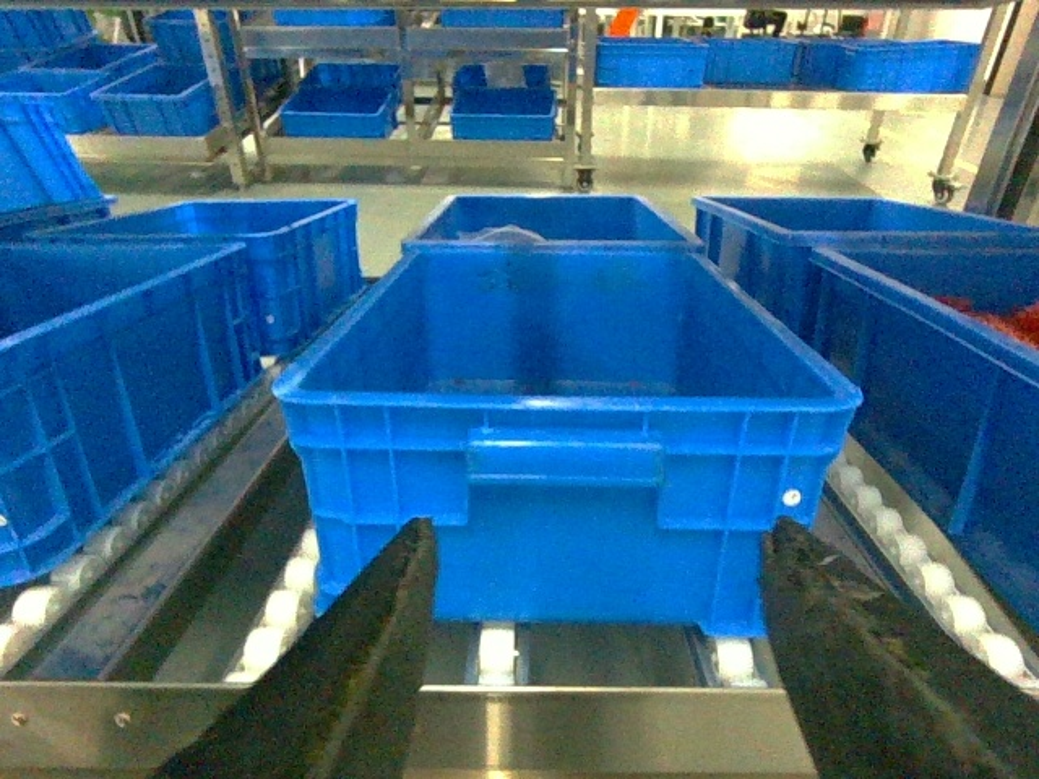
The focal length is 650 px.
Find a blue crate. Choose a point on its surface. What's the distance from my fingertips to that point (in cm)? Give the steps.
Where the fingertips would meet: pixel (588, 552), depth ≈ 10.1 cm
Blue crate: pixel (546, 365), depth ≈ 77.0 cm
Forward = object depth − fingertip depth = 77.0 − 10.1 = 66.9 cm
Right of the fingertips ≈ 1.0 cm
Down from the fingertips ≈ -7.0 cm
Total distance = √(forward² + right² + down²) = √(66.9² + 1.0² + (-7.0)²) = 67.3 cm
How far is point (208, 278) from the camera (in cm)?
67.2
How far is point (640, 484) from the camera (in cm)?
33.7
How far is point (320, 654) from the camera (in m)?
0.069
